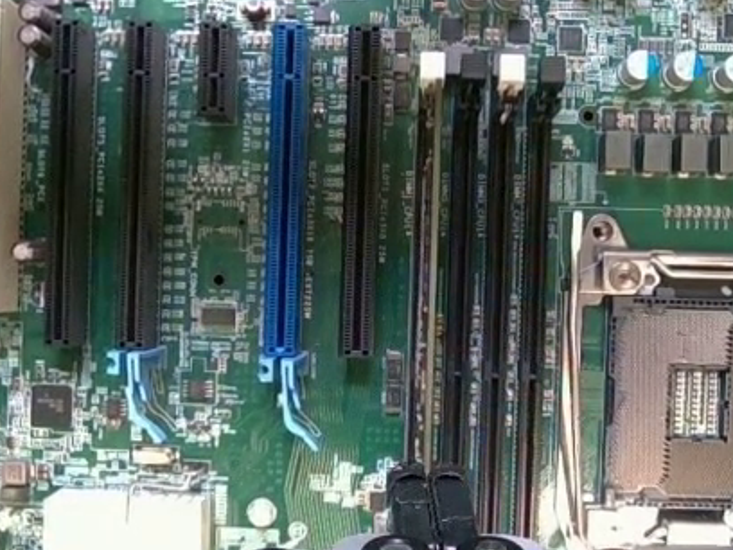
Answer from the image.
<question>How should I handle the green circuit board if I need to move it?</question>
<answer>Hold it by its edges and ground yourself first to avoid static damage.</answer>
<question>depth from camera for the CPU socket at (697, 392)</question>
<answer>About 7.7 inches.</answer>
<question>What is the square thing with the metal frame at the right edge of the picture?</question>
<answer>A CPU socket</answer>
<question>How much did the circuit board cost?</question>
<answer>Can't tell from the photo</answer>
